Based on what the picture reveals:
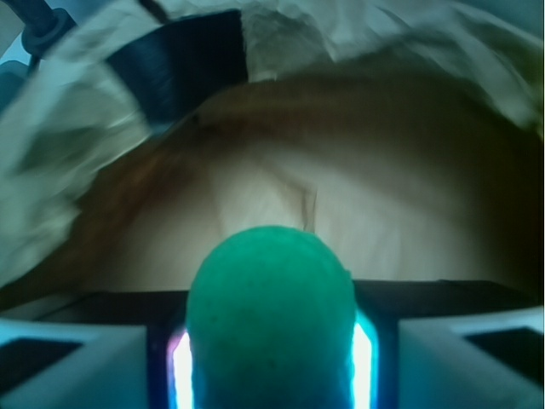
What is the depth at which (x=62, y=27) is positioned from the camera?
0.197 m

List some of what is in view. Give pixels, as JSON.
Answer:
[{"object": "green ball", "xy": [272, 307]}]
